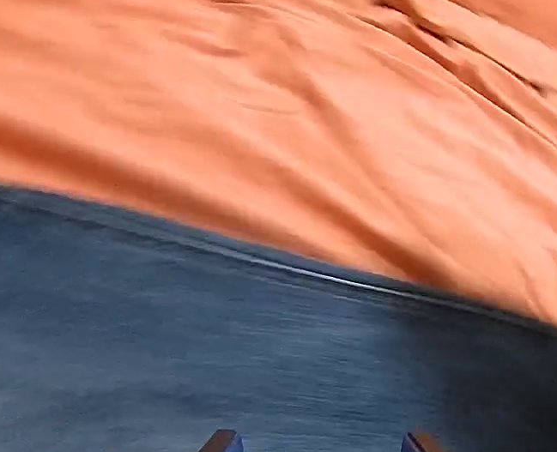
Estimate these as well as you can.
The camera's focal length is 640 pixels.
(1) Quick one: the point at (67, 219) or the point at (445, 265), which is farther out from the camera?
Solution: The point at (445, 265)
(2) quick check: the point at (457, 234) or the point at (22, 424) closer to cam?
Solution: The point at (22, 424)
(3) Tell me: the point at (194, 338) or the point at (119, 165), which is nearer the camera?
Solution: The point at (194, 338)
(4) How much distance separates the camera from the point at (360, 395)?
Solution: Approximately 34.0 cm
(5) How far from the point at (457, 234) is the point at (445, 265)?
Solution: Approximately 4.8 cm
